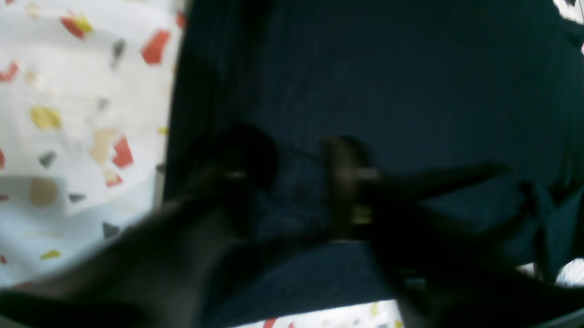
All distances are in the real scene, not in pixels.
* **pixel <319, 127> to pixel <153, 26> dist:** 11 centimetres
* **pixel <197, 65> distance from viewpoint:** 14 centimetres
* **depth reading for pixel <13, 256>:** 11 centimetres
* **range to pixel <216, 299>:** 14 centimetres
